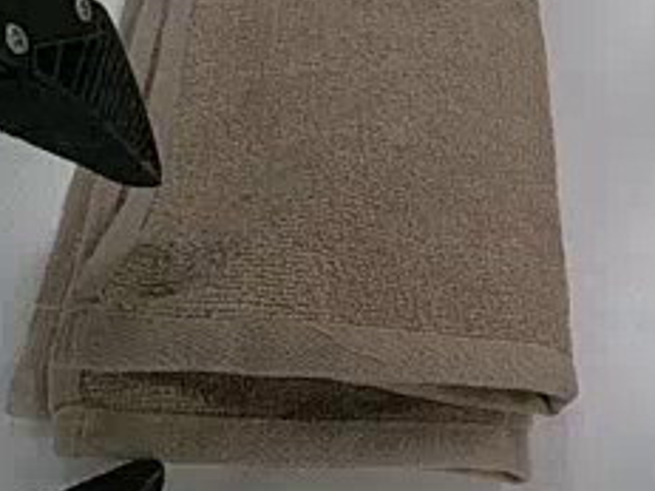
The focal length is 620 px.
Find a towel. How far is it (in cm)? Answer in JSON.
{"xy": [301, 307], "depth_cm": 19.9}
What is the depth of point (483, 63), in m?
0.246
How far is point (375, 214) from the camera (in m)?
0.204
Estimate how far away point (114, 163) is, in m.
0.169
